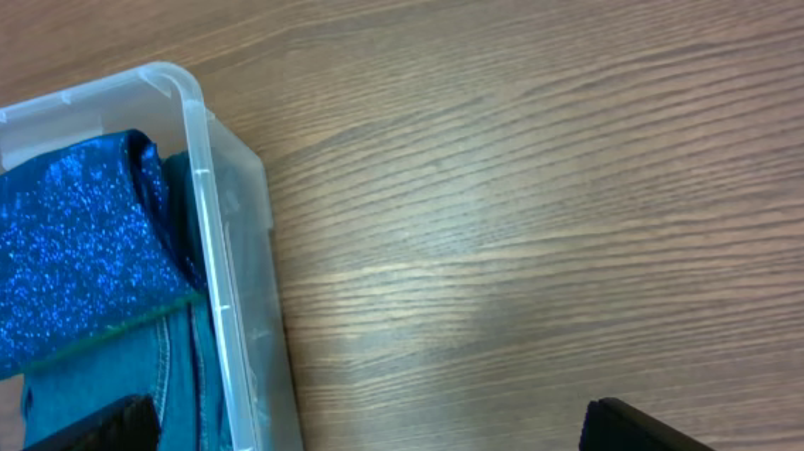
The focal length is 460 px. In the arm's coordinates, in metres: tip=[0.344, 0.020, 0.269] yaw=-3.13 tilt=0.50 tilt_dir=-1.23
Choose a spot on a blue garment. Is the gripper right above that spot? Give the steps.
Blue garment: at (57, 266)
Where the gripper would land: (431, 310)
Gap right in the image ≈ -0.234 m
Gap up in the image ≈ 0.033 m
Image right, in the arm's axes = (cos(yaw), sin(yaw)) = (cos(-3.13), sin(-3.13)) = (-1.000, -0.012)
Image up, in the arm's axes = (-sin(yaw), cos(yaw)) = (0.012, -1.000)
Move = gap right × image right + gap up × image up = -0.234 × (-1.000, -0.012) + 0.033 × (0.012, -1.000) = (0.234, -0.030) m
New position = tip + move = (0.344, 0.020) + (0.234, -0.030) = (0.578, -0.010) m
Distance to move = √(0.234² + (-0.030)²) = 0.236 m
Lined up (within 0.02 m)? 0.236 ≥ 0.02, so no
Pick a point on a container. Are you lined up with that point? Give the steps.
Container: at (149, 99)
Where the gripper would land: (431, 310)
Gap right in the image ≈ -0.181 m
Gap up in the image ≈ 0.144 m
Image right, in the arm's axes = (cos(yaw), sin(yaw)) = (cos(-3.13), sin(-3.13)) = (-1.000, -0.012)
Image up, in the arm's axes = (-sin(yaw), cos(yaw)) = (0.012, -1.000)
Move = gap right × image right + gap up × image up = -0.181 × (-1.000, -0.012) + 0.144 × (0.012, -1.000) = (0.183, -0.142) m
New position = tip + move = (0.344, 0.020) + (0.183, -0.142) = (0.527, -0.122) m
Distance to move = √(0.183² + (-0.142)²) = 0.232 m
Lined up (within 0.02 m)? 0.232 ≥ 0.02, so no
